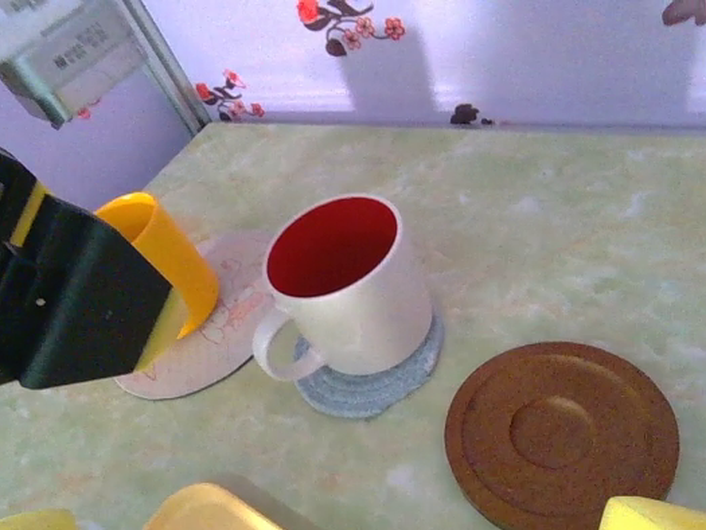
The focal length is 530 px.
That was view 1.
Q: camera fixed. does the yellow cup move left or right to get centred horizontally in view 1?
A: right
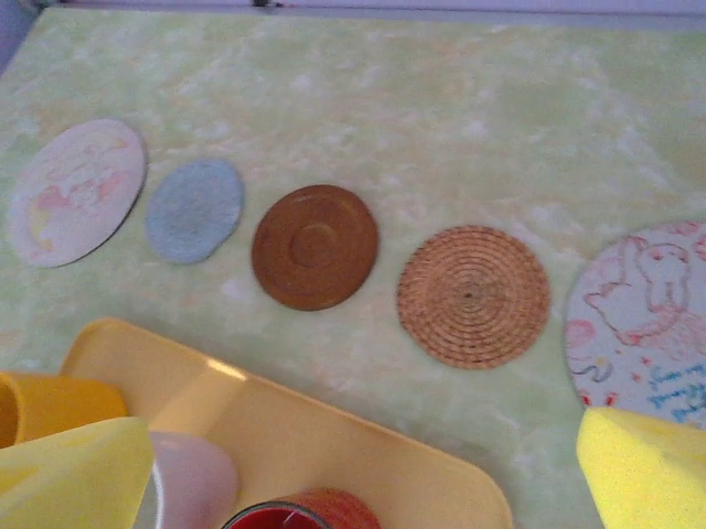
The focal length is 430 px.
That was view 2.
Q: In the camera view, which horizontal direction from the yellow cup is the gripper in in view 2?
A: right
